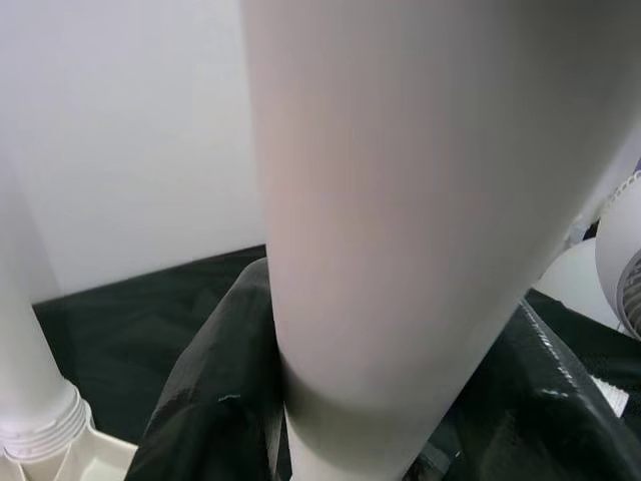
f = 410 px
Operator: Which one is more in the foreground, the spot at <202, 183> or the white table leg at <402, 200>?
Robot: I'd say the white table leg at <402, 200>.
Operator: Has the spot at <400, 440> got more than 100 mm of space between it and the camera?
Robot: no
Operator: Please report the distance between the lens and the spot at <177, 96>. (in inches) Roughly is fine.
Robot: 21 in, roughly.
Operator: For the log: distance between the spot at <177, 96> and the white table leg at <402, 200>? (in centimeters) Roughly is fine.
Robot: Straight line: 55 cm.
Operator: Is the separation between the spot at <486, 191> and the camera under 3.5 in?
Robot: yes
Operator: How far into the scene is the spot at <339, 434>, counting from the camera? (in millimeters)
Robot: Maybe 69 mm.
